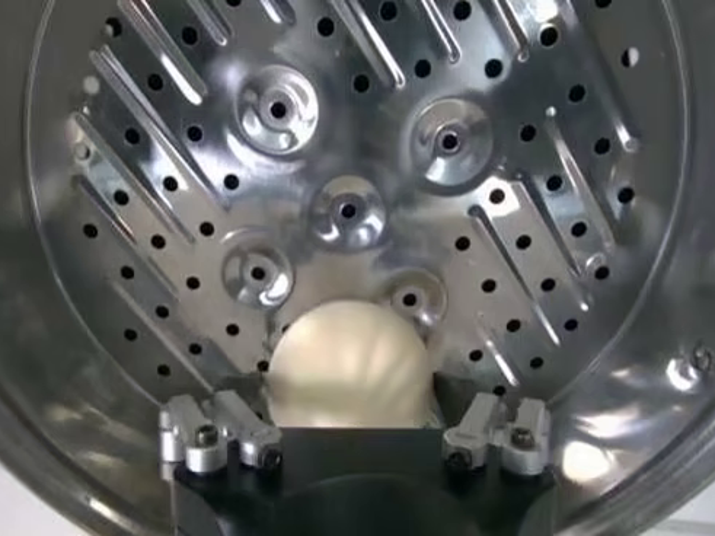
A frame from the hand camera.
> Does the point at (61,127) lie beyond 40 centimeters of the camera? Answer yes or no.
No
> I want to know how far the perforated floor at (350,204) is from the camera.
21.0 centimeters
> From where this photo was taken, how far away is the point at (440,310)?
22.9 centimeters
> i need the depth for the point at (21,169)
18.8 centimeters
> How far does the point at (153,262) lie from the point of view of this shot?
21.6 centimeters
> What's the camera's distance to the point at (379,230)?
21.4 centimeters
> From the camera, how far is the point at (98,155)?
19.8 centimeters
